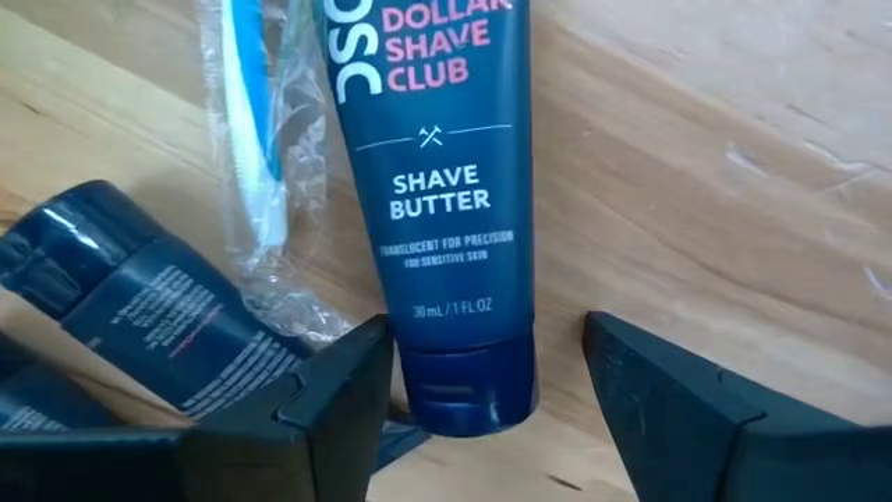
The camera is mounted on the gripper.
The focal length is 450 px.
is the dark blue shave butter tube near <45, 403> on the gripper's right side No.
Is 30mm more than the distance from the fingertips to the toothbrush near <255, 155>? No.
